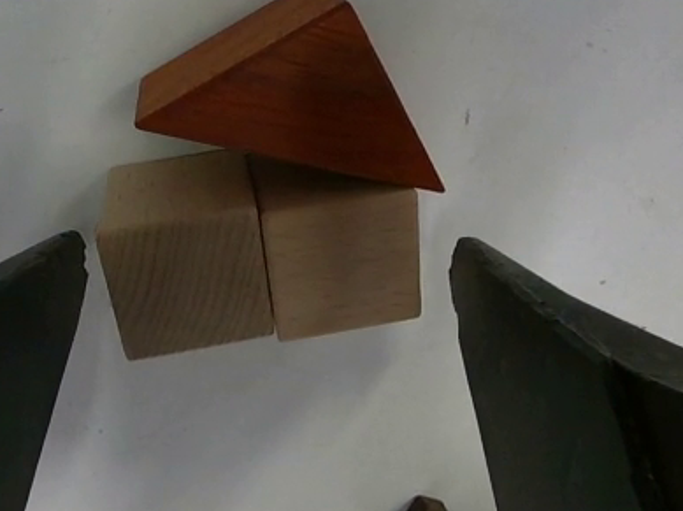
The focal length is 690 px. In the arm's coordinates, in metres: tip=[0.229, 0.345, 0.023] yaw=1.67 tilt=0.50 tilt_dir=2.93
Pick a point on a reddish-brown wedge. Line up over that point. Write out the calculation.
Reddish-brown wedge: at (294, 92)
Where the gripper would land: (265, 252)
Error right in the picture ≈ 0.004 m
Error up in the picture ≈ 0.042 m
Picture right, in the arm's axes = (cos(yaw), sin(yaw)) = (cos(1.67), sin(1.67)) = (-0.099, 0.995)
Picture up, in the arm's axes = (-sin(yaw), cos(yaw)) = (-0.995, -0.099)
Move = error right × picture right + error up × picture up = 0.004 × (-0.099, 0.995) + 0.042 × (-0.995, -0.099) = (-0.042, 0.000) m
Goal = tip + move = (0.229, 0.345) + (-0.042, 0.000) = (0.187, 0.345) m
Length of the move = √((-0.042)² + 0.000²) = 0.042 m
Lined up before the move (within 0.02 m)? 0.042 ≥ 0.02, so no
